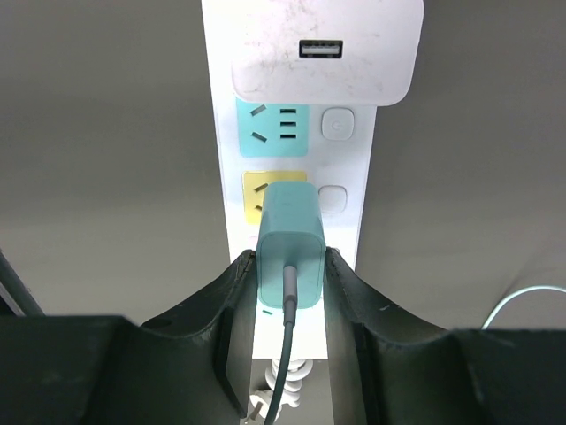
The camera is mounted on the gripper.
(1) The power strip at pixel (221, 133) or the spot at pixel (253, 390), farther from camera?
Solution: the spot at pixel (253, 390)
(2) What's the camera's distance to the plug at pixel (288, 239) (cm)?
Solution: around 13.3 cm
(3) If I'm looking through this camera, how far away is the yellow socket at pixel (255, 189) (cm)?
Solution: around 18.6 cm
